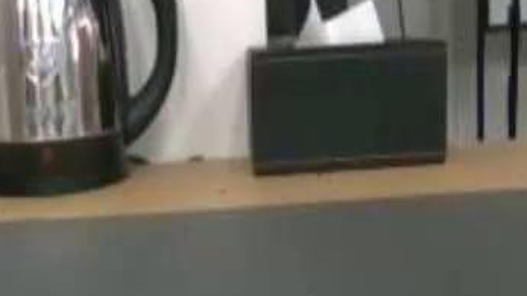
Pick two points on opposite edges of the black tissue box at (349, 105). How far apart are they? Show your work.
True span ≈ 19.7 cm
Edges: (250, 110), (446, 102)
Apparent span = √((446 − 250)² + (110 − 102)²) = 196 px
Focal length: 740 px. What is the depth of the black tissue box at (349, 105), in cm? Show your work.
Distance from the camera = focal length × true span ÷ apparent span = 740 × 19.7 ÷ 196 = 74.4 cm
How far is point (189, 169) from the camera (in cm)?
80.8
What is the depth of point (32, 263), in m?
0.523
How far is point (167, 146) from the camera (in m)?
0.865
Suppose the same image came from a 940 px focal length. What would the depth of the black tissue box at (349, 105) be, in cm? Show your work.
Distance from the camera = focal length × true span ÷ apparent span = 940 × 19.7 ÷ 196 = 94.5 cm
